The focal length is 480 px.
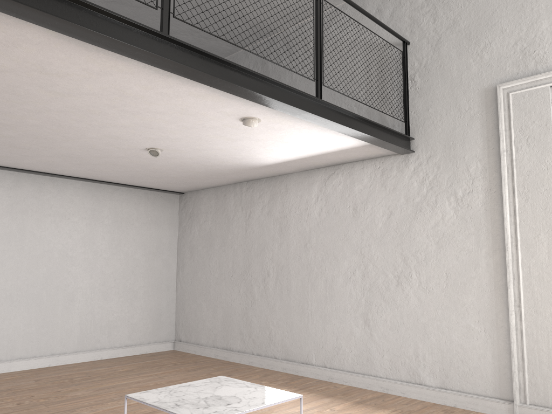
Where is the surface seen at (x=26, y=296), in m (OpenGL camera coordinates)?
(-3.12, -1.07, -5.99)

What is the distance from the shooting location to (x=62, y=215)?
639 cm

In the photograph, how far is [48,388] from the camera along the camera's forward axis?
496 cm

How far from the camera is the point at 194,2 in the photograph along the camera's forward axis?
5782 millimetres

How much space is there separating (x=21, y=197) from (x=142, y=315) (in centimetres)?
237

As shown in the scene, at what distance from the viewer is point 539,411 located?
390 cm

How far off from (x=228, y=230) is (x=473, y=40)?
391cm

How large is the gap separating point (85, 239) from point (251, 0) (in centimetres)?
383

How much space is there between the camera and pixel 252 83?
10.9 feet

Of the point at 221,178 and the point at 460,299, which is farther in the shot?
the point at 221,178

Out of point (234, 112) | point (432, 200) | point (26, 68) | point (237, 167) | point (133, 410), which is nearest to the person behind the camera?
point (26, 68)

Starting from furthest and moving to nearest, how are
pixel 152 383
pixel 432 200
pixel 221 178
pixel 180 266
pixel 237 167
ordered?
pixel 180 266 → pixel 221 178 → pixel 237 167 → pixel 152 383 → pixel 432 200

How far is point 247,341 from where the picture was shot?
637 cm

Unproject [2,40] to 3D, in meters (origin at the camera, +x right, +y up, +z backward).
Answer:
(-1.48, 0.93, -2.60)

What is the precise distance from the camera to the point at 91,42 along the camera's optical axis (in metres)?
2.58

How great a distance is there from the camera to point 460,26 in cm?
472

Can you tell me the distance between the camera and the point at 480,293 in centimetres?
434

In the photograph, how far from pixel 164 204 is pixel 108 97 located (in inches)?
166

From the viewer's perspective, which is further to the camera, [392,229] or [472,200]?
[392,229]

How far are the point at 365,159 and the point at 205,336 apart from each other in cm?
356

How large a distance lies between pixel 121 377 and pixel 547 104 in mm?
5197

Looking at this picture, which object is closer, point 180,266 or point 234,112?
point 234,112

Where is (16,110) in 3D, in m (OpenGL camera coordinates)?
(-2.03, 0.79, -3.74)
